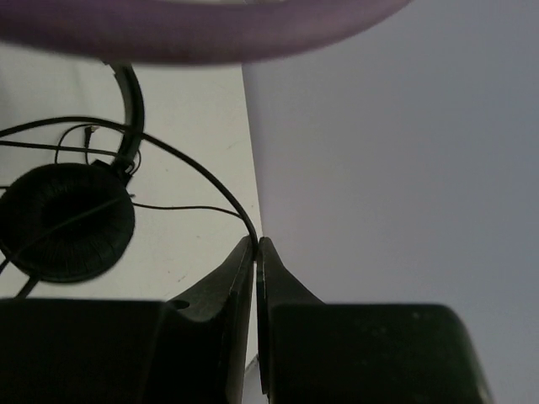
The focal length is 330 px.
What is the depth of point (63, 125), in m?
0.34
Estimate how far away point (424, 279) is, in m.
0.56
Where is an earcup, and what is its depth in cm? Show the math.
Location: (51, 194)
Edge pixels: (67, 163), (67, 282)
Size in pixels = 282 - 163 = 119 px
True size ≈ 6.6 cm
Distance from the camera = focal length * true size / size in pixels = 330 * 6.6 / 119 = 18.3 cm
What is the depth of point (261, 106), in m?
0.61
